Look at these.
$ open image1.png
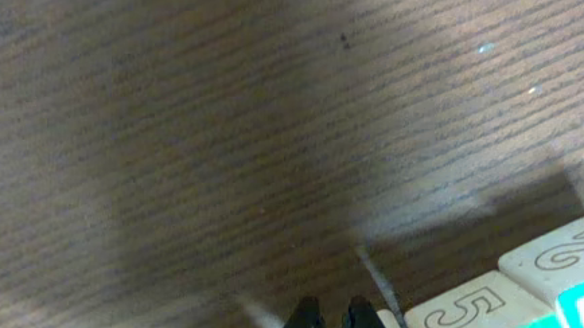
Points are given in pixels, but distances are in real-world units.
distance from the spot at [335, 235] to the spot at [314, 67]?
~46 mm

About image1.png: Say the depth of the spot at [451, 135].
~116 mm

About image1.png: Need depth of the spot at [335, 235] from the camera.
~119 mm

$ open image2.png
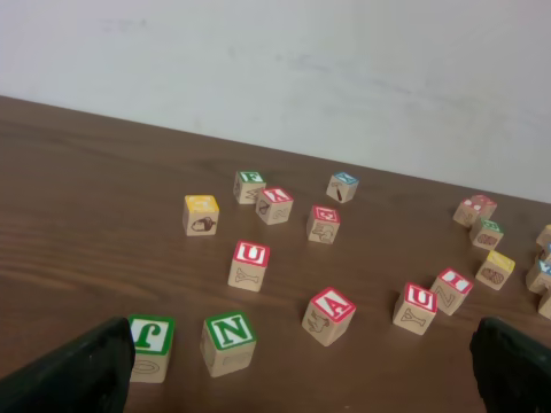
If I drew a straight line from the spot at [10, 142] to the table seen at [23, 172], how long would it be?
~73 mm

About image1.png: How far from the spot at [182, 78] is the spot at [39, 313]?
~74 mm

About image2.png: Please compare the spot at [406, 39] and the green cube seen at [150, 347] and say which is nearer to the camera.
the green cube seen at [150, 347]

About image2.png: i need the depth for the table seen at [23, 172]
~417 mm

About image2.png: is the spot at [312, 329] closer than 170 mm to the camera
no

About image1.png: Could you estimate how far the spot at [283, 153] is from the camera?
~118 mm

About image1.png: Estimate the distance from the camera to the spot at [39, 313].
~122 mm

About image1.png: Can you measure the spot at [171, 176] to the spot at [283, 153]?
~30 mm

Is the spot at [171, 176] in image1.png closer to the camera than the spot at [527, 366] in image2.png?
no

